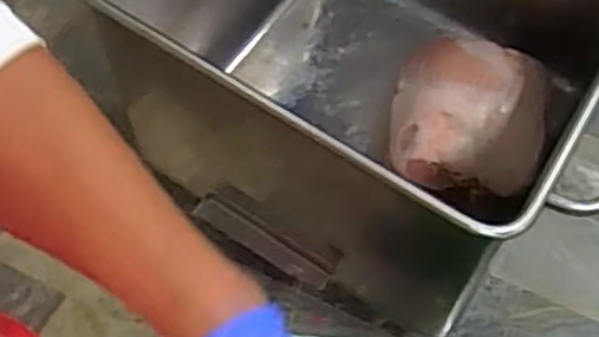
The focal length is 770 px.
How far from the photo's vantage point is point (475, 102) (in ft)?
4.220

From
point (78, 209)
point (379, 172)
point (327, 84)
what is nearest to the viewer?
point (78, 209)

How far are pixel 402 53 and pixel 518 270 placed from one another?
1.653ft

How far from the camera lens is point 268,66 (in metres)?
1.557

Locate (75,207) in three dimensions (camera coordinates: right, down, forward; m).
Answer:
(-0.110, 0.019, 0.387)

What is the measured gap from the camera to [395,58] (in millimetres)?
1517

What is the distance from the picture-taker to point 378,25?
1591 millimetres

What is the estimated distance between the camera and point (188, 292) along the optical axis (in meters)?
0.381

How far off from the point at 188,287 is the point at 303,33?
4.106 feet

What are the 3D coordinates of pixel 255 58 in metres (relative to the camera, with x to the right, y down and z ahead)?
(-0.089, -0.226, 1.574)

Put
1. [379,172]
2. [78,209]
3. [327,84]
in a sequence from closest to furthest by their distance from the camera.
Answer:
[78,209] < [379,172] < [327,84]

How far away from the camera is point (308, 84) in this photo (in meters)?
1.522

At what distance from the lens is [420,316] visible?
1.333 meters

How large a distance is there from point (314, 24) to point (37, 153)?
1.242 meters

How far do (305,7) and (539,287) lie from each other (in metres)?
0.750

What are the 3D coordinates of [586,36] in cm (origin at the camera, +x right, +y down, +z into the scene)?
(52.7, -24.2, 136.9)

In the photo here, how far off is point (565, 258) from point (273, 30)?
76.0 cm

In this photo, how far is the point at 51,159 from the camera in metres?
0.386

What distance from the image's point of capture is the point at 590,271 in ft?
5.034

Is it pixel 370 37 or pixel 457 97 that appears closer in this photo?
pixel 457 97

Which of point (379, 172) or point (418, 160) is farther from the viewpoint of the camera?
point (418, 160)

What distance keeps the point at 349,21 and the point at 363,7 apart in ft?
0.140

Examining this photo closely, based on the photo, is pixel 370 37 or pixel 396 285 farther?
pixel 370 37
